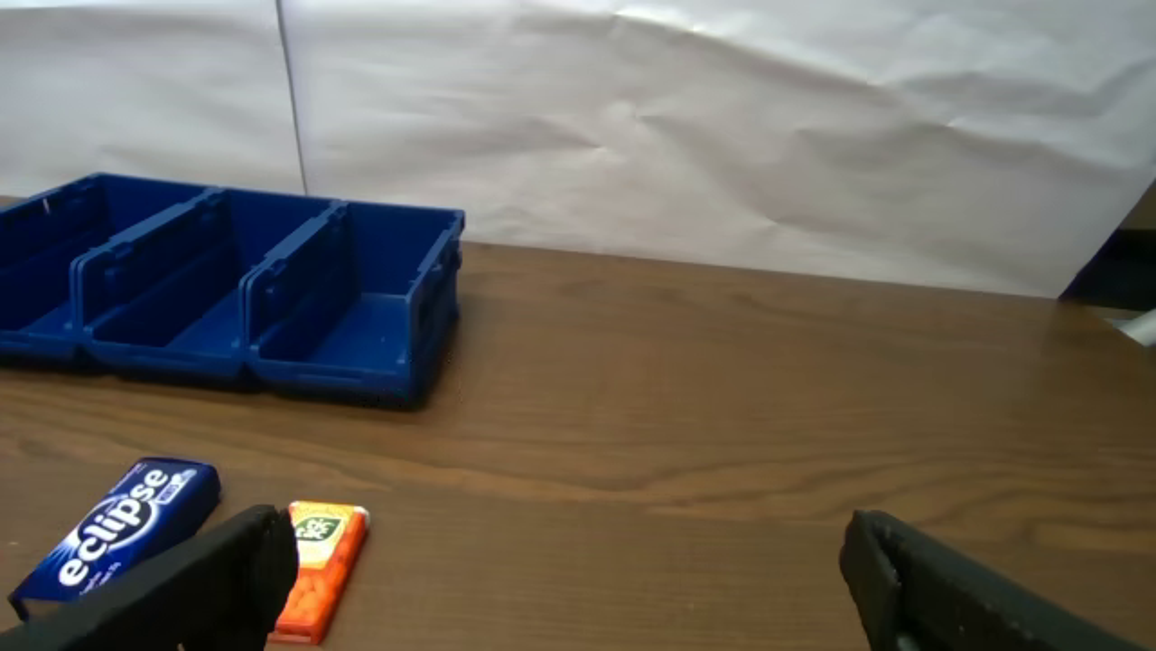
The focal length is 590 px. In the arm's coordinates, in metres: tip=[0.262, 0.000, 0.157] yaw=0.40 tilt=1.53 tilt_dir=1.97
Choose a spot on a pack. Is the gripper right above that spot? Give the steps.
Pack: pixel (118, 530)
Spot straight below the gripper: below the picture
Error right in the picture ≈ -0.185 m
Error up in the picture ≈ 0.097 m
Picture right, in the arm's axes = (cos(yaw), sin(yaw)) = (cos(0.40), sin(0.40)) = (0.921, 0.389)
Picture up, in the arm's axes = (-sin(yaw), cos(yaw)) = (-0.389, 0.921)
Move = error right × picture right + error up × picture up = -0.185 × (0.921, 0.389) + 0.097 × (-0.389, 0.921) = (-0.208, 0.017) m
Target = tip + move = (0.262, 0.000) + (-0.208, 0.017) = (0.054, 0.017) m
Length of the move = √((-0.208)² + 0.017²) = 0.209 m
Lined up (within 0.02 m)? 0.209 ≥ 0.02, so no
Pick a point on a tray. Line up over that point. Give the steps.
Tray: pixel (344, 369)
Spot straight below the gripper: below the picture
Error right in the picture ≈ -0.131 m
Error up in the picture ≈ 0.218 m
Picture right, in the arm's axes = (cos(yaw), sin(yaw)) = (cos(0.40), sin(0.40)) = (0.921, 0.389)
Picture up, in the arm's axes = (-sin(yaw), cos(yaw)) = (-0.389, 0.921)
Move = error right × picture right + error up × picture up = -0.131 × (0.921, 0.389) + 0.218 × (-0.389, 0.921) = (-0.205, 0.150) m
Target = tip + move = (0.262, 0.000) + (-0.205, 0.150) = (0.057, 0.150) m
Length of the move = √((-0.205)² + 0.150²) = 0.254 m
Already lined up (within 0.02 m)? 0.254 ≥ 0.02, so no
